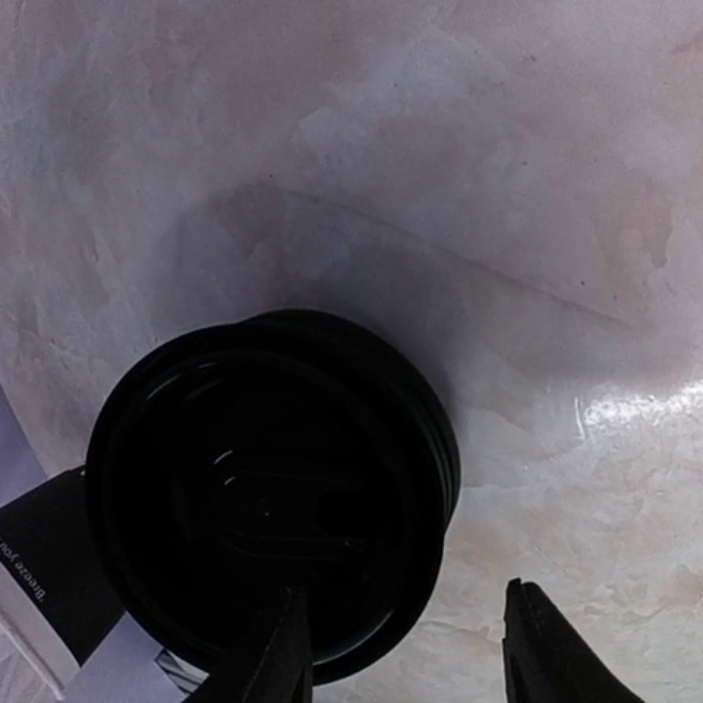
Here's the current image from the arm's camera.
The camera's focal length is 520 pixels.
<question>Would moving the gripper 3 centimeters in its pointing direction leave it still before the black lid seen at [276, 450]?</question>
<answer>yes</answer>
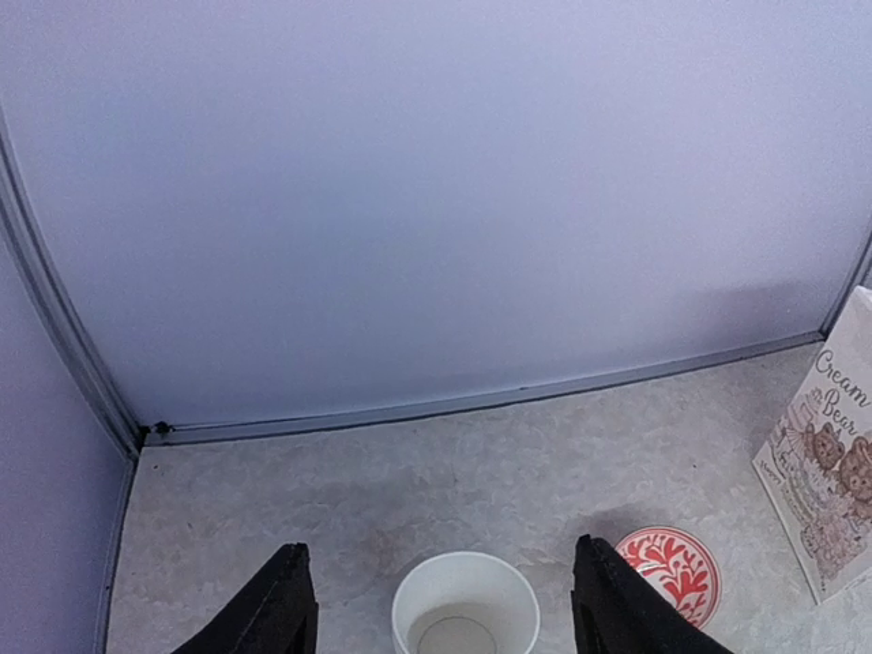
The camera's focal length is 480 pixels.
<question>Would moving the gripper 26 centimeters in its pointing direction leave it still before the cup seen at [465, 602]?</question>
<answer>no</answer>
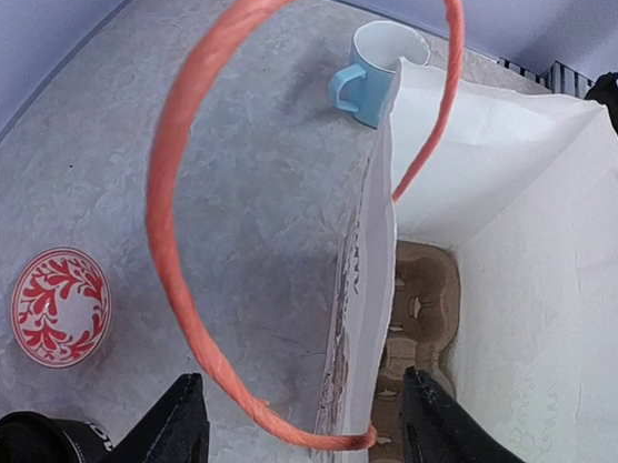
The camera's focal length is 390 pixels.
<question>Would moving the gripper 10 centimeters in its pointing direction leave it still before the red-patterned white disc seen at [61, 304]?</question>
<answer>yes</answer>
